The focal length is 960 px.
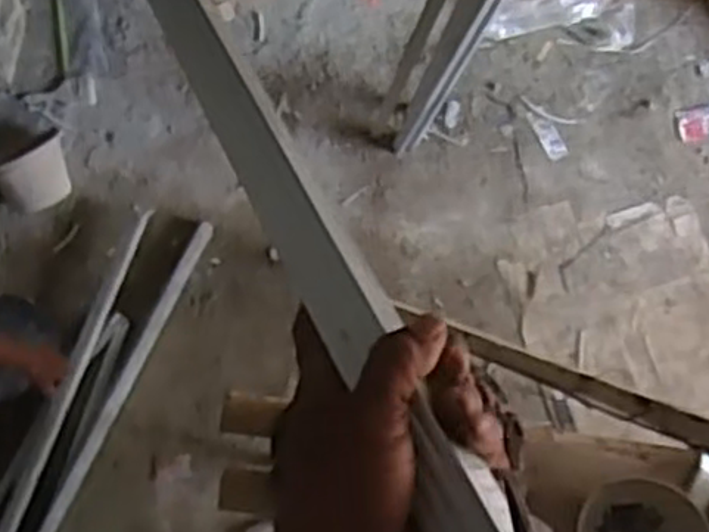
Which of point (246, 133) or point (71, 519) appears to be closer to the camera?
point (246, 133)

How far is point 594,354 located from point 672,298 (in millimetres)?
270

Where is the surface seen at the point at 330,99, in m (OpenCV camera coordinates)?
(-0.068, -0.477, 2.701)

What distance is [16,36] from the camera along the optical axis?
2.659 metres

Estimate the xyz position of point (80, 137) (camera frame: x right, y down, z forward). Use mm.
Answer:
(-784, -368, 2670)

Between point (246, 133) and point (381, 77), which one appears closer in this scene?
point (246, 133)

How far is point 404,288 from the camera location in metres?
2.705

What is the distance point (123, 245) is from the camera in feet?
8.693

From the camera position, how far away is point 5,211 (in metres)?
2.618

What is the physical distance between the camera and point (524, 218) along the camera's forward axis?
9.086 feet

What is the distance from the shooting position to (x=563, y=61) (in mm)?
2747

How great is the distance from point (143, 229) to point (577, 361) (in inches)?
50.01

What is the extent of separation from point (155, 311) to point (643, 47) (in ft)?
5.127

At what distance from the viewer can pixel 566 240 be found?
2.769 m

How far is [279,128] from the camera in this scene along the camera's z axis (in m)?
0.511

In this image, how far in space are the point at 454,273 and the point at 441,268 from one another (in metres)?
0.041

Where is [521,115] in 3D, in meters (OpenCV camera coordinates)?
(0.471, -0.433, 2.746)

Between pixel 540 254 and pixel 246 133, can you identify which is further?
pixel 540 254

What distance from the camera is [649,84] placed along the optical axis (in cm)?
276.6

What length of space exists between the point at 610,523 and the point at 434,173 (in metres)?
1.522

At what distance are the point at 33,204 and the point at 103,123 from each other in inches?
12.71
